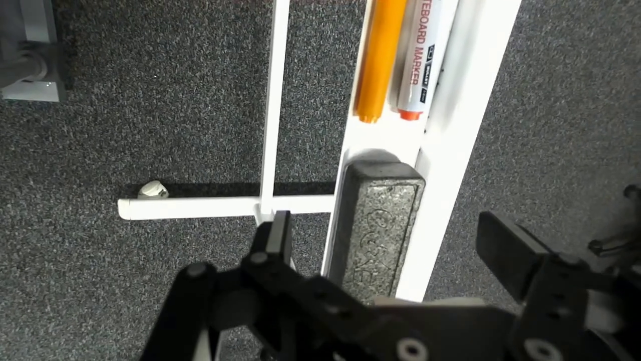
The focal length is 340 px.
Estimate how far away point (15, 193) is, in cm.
89.8
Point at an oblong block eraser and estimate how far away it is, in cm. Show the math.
Pixel: (380, 231)
Opposite edges: (333, 215), (409, 236)
Size in the image = √((409 - 333)² + (236 - 215)²) = 79 px
Real size ≈ 5.8 cm
Distance = focal length × real size / size in the image = 340 × 5.8 / 79 = 25.0 cm
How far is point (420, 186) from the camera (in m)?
0.236
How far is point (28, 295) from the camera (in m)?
1.024
